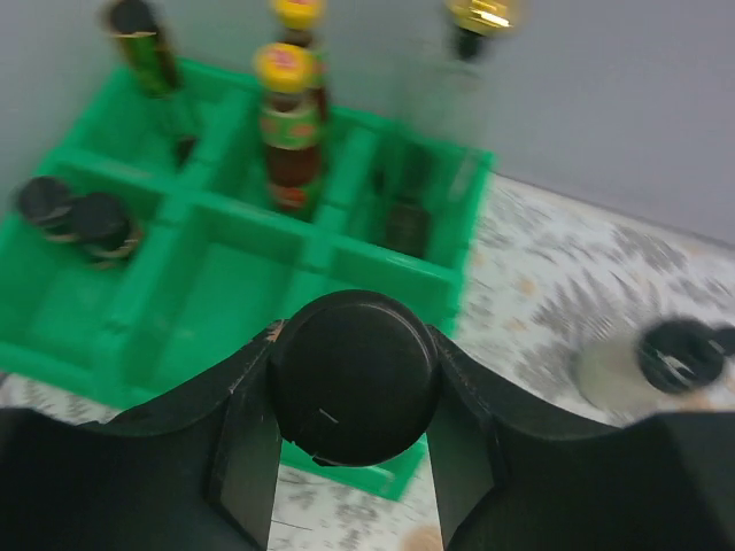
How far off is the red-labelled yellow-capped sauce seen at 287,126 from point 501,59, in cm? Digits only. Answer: 20.6
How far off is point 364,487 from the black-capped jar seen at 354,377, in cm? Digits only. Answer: 27.2
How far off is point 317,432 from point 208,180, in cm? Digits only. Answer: 32.3
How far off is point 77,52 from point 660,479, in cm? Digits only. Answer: 50.2
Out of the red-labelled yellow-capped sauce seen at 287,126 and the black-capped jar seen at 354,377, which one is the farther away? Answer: red-labelled yellow-capped sauce
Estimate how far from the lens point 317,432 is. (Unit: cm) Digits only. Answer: 11.1
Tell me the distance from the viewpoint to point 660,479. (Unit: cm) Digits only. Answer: 3.4
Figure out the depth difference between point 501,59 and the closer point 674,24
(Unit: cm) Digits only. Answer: 6.4
